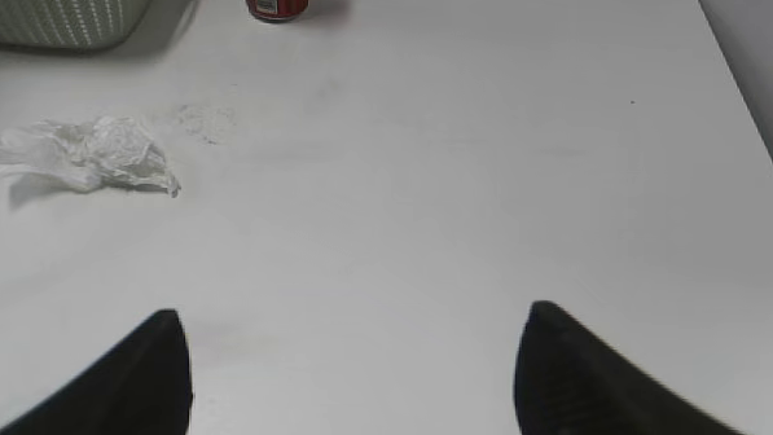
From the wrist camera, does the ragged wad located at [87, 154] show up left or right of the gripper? Left.
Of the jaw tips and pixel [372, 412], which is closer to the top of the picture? The jaw tips.
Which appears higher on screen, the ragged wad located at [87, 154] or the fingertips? The ragged wad located at [87, 154].
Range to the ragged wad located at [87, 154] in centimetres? 42.3 cm.
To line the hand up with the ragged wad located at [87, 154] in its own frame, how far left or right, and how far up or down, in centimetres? 17.3 cm to the left, 5.9 cm down.
